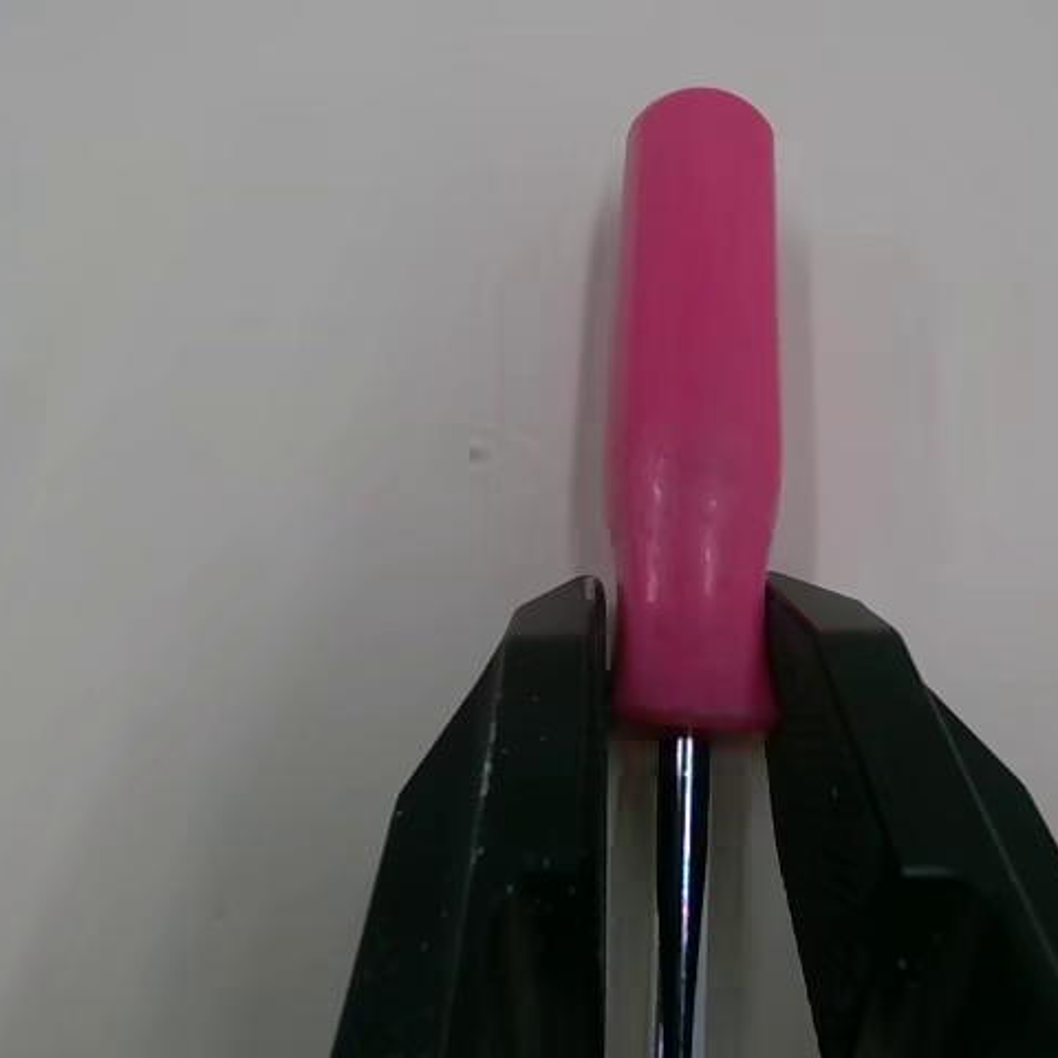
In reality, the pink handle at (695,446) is 19 millimeters wide.
